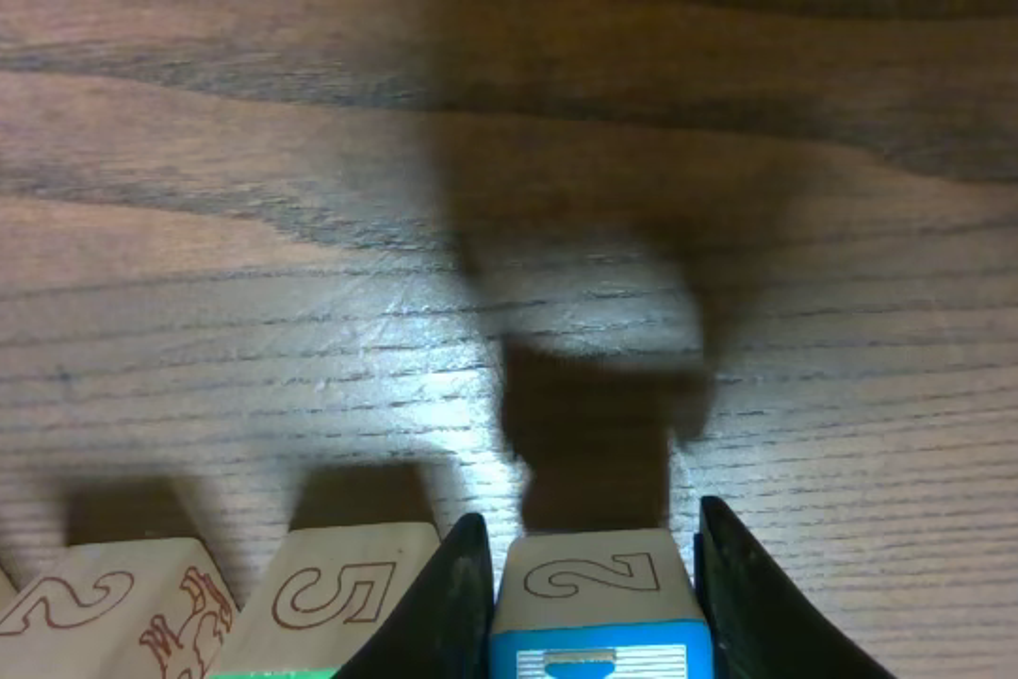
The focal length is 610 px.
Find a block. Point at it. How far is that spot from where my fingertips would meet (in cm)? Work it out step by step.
Where the fingertips would meet: pixel (575, 561), depth ≈ 9.5 cm
Block: pixel (596, 615), depth ≈ 8.6 cm
Ahead = object depth - fingertip depth = 8.6 - 9.5 = -0.9 cm
Right of the fingertips ≈ 0.3 cm
Down from the fingertips ≈ 0.5 cm
Total distance = sqrt(ahead^2 + right^2 + down^2) = sqrt((-0.9)^2 + 0.3^2 + 0.5^2) = 1.1 cm
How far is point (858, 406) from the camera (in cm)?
10.2
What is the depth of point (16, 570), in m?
0.12
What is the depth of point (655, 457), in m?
0.11
